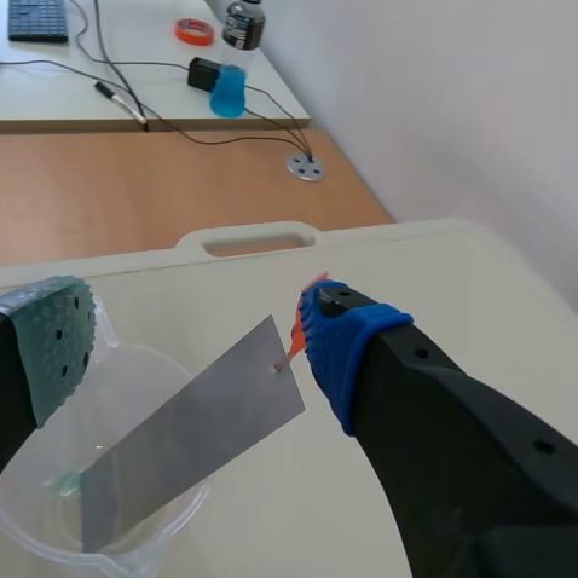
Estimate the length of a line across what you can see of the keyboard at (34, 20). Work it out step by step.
Physical size ≈ 10.9 cm
Opposite edges: (9, 20), (65, 20)
Size in the image = 65 - 9 = 56 px
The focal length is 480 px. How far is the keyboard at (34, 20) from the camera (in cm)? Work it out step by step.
Distance from the camera = focal length · physical size / size in the image = 480 · 10.9 / 56 = 93.4 cm
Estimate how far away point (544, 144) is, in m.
0.564
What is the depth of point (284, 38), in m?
1.046
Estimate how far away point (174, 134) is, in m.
0.834
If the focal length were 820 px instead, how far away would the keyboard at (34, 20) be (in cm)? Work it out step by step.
Distance from the camera = focal length · physical size / size in the image = 820 · 10.9 / 56 = 159.6 cm
